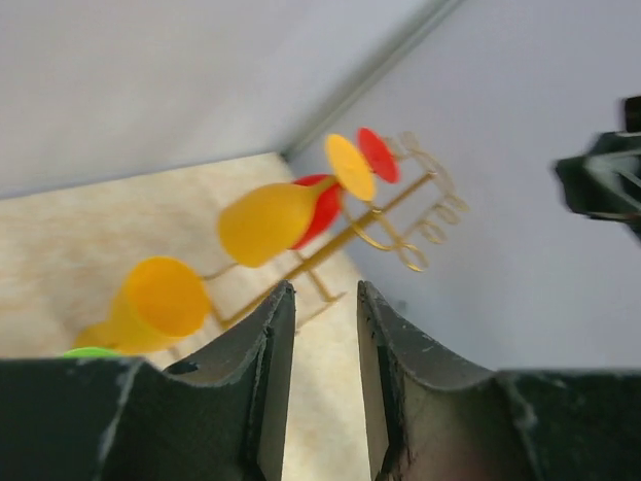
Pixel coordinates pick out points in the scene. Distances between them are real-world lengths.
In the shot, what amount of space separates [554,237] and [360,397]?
0.478 metres

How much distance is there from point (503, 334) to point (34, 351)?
2.745 ft

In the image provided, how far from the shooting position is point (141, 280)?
0.389 metres

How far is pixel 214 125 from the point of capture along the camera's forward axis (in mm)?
677

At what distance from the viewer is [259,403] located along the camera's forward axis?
0.236ft

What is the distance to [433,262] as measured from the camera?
901mm

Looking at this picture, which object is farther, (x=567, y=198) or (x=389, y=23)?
(x=389, y=23)

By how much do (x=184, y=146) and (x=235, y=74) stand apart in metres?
0.158

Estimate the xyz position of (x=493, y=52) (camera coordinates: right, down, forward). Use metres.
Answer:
(0.318, -0.346, 0.728)

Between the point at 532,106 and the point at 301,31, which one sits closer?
the point at 301,31

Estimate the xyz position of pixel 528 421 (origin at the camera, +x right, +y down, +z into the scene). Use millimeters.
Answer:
(16, 14, 31)

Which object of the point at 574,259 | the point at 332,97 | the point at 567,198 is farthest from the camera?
the point at 332,97

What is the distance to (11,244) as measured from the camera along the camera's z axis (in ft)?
1.517

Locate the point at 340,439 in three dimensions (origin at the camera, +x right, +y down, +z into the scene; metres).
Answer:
(0.032, 0.322, 0.650)

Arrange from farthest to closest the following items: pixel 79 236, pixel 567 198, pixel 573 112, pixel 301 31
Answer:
pixel 573 112 → pixel 301 31 → pixel 79 236 → pixel 567 198

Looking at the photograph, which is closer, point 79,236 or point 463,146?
point 79,236

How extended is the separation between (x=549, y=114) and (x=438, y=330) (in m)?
0.512

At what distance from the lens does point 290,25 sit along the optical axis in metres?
0.568

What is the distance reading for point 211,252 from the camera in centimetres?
65.9

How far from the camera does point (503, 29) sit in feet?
2.329

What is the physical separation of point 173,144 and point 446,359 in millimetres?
652

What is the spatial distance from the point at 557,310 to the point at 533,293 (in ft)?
0.182

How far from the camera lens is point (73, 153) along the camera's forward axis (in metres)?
0.525
